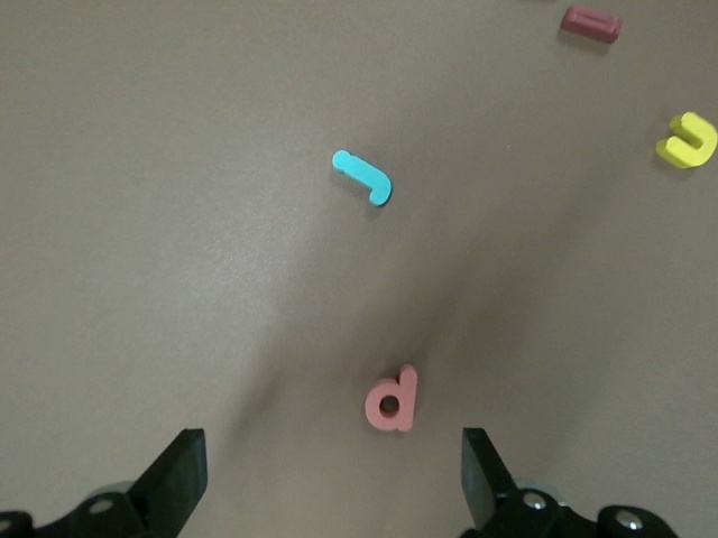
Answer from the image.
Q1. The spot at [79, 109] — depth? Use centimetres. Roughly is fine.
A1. 21 centimetres

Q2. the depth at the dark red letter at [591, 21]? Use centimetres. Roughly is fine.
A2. 22 centimetres

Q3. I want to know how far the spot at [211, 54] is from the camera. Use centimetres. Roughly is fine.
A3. 21 centimetres

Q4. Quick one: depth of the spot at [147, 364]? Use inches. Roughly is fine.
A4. 9 inches

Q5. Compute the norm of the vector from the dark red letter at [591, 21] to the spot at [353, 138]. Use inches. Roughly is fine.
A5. 5 inches

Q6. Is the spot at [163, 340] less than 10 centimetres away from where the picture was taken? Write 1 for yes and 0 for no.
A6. 0

